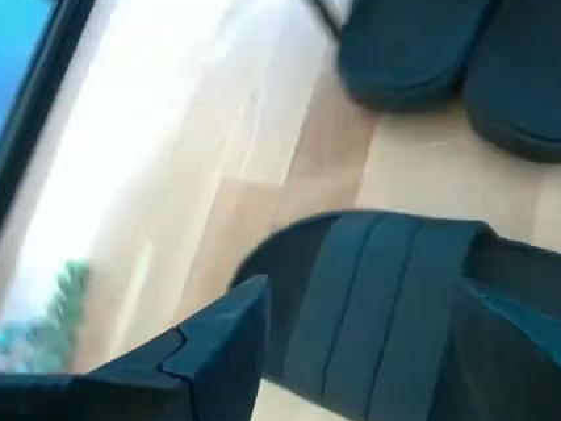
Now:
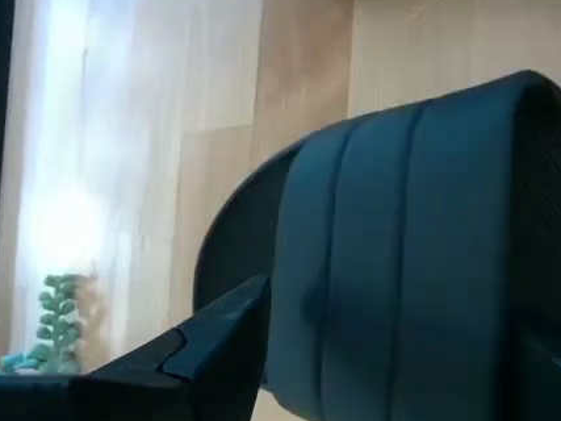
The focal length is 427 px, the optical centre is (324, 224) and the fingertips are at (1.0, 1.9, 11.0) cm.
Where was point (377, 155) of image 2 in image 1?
[388, 245]
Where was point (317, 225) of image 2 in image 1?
[341, 276]
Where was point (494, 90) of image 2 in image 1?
[462, 228]
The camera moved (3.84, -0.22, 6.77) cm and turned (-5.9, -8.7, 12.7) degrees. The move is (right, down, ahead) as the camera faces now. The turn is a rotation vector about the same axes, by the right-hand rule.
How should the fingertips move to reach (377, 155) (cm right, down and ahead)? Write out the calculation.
Same point in image 1: (388, 245)
Lens distortion: small
With the camera's turn undone = (388, 245) rotated by (5.9, 8.7, -12.7) degrees = (454, 179)
Disparity in x = 454 - 377 = 77 px
Pixels from centre = 454 - 324 = 130 px
Depth = (focal length * move right - pixels from centre * move ahead) / disparity = (427 * 3.84 - 130 * 6.77) / 77 = (1639.68 - 880.1) / 77 = 759.58 / 77 = 9.9 cm
Right of the camera = (x - centre x) * depth / focal length = (377 - 324) * 9.9 / 427 = 1.2 cm
Down from the camera = (y - centre y) * depth / focal length = (155 - 224) * 9.9 / 427 = -1.6 cm
Offset = (right, down, depth) - fingertips = (1.2, -1.6, 9.9) - (1.0, 1.9, 11.0) = (0.2, -3.5, -1.1) cm
Would closing now pinch that exact spot? no
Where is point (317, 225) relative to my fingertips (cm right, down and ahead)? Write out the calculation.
Same point in image 1: (341, 276)
Lens distortion: small
With the camera's turn undone = (341, 276) rotated by (5.9, 8.7, -12.7) degrees = (412, 220)
Disparity in x = 412 - 317 = 95 px
Pixels from centre = 412 - 324 = 88 px
Depth = (focal length * move right - pixels from centre * move ahead) / disparity = (427 * 3.84 - 88 * 6.77) / 95 = (1639.68 - 595.76) / 95 = 1043.92 / 95 = 11.0 cm
Right of the camera = (x - centre x) * depth / focal length = (317 - 324) * 11.0 / 427 = -0.2 cm
Down from the camera = (y - centre y) * depth / focal length = (225 - 224) * 11.0 / 427 = 0.0 cm
Offset = (right, down, depth) - fingertips = (-0.2, 0.0, 11.0) - (1.0, 1.9, 11.0) = (-1.2, -1.9, 0.0) cm
Would closing now pinch that exact spot? maybe
